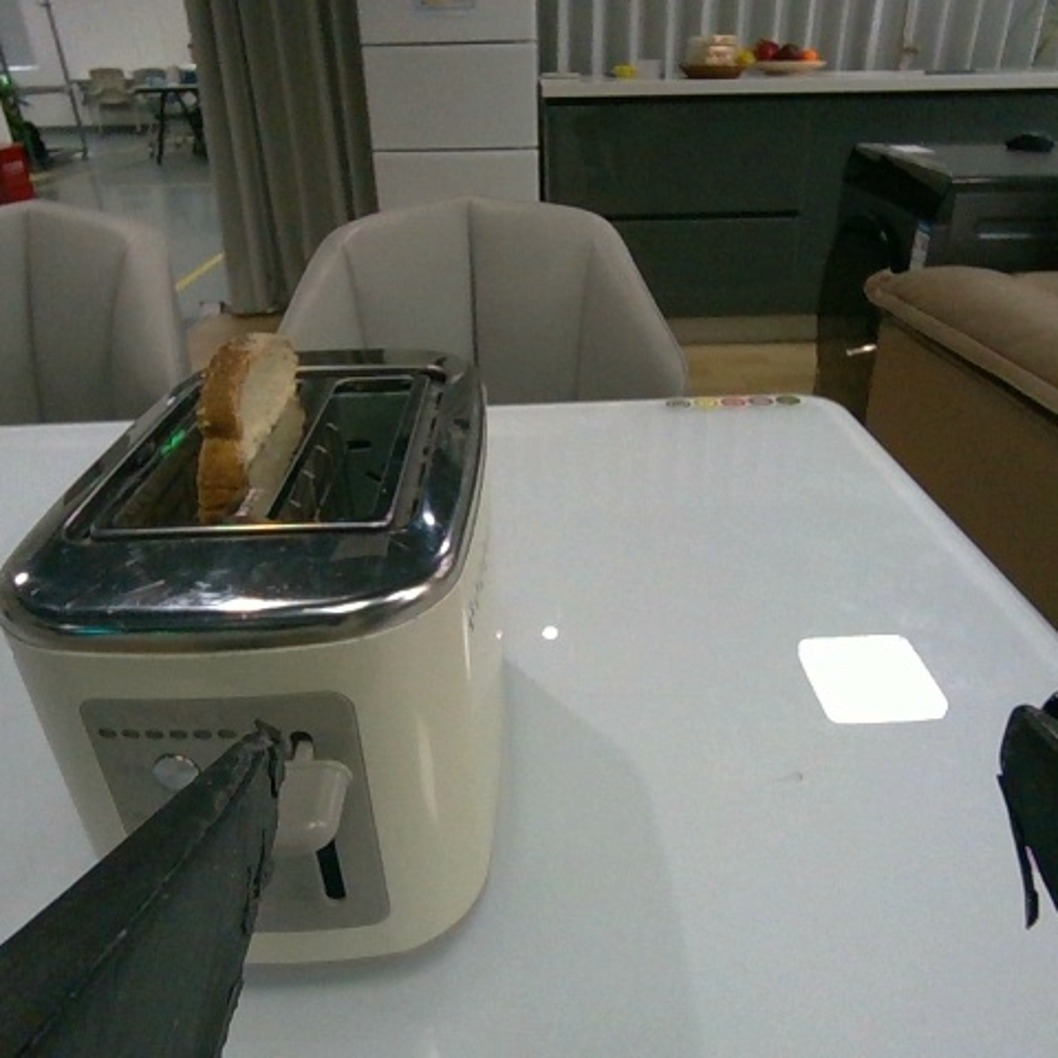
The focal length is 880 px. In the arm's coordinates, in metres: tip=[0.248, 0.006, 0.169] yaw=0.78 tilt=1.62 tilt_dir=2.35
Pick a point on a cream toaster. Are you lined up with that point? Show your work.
Cream toaster: at (256, 662)
Where the gripper would land if it went straight down: below the picture
Offset right in the picture ≈ -0.091 m
Offset up in the picture ≈ 0.128 m
Picture right, in the arm's axes = (cos(yaw), sin(yaw)) = (cos(0.78), sin(0.78)) = (0.711, 0.703)
Picture up, in the arm's axes = (-sin(yaw), cos(yaw)) = (-0.703, 0.711)
Move = offset right × picture right + offset up × picture up = -0.091 × (0.711, 0.703) + 0.128 × (-0.703, 0.711) = (-0.155, 0.027) m
Target = tip + move = (0.248, 0.006) + (-0.155, 0.027) = (0.093, 0.033) m
Length of the move = √((-0.155)² + 0.027²) = 0.157 m
Lined up (within 0.02 m)? 0.157 ≥ 0.02, so no
